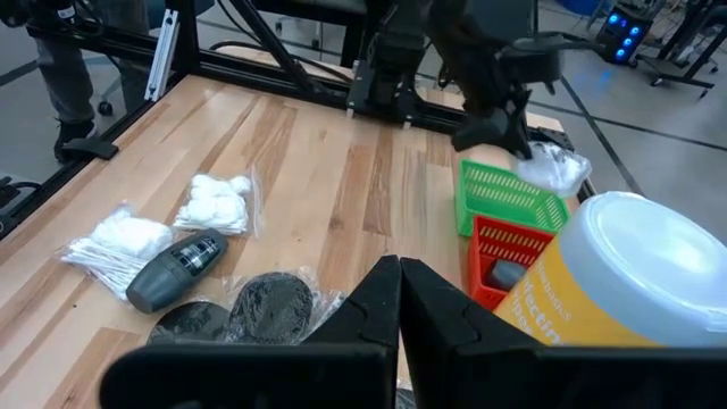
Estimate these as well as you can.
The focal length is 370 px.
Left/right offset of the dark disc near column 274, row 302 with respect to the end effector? left: 4.0 inches
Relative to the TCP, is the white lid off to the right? yep
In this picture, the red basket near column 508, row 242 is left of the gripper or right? right
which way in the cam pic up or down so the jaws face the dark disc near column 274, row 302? down
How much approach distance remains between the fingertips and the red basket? 13.0 inches
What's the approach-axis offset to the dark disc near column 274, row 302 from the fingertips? 8.4 inches
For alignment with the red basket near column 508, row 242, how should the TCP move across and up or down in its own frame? right: 6.8 inches, then down: 6.0 inches
